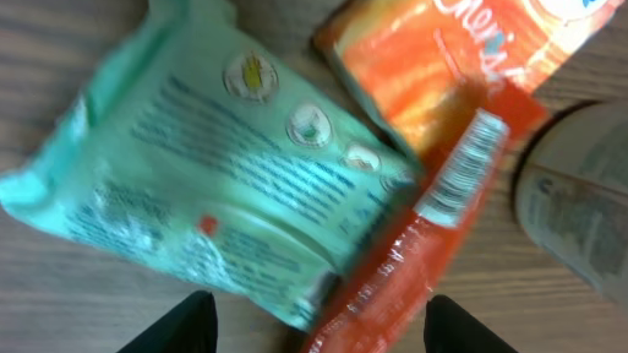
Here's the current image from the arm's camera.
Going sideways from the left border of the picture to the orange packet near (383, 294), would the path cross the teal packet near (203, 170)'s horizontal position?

Yes

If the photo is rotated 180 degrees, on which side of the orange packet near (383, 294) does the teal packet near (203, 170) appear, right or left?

Right

